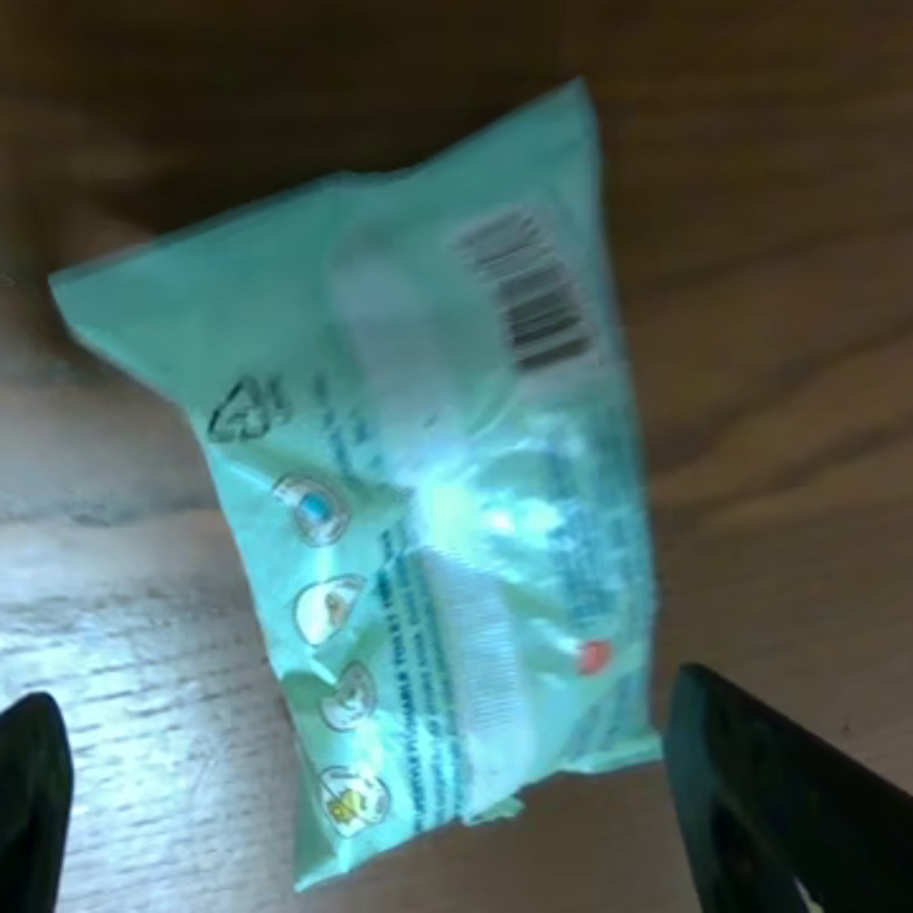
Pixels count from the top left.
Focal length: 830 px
To guard the barcode @ column 508, row 244 against a sideways collision with the packet @ column 366, row 325, on which side of the barcode @ column 508, row 244 should a bumper go, left or right?
left
Suppose the picture is reflected across a vertical line. Would the packet @ column 366, row 325 then sit to the right or left of the barcode @ column 508, row 244?
right
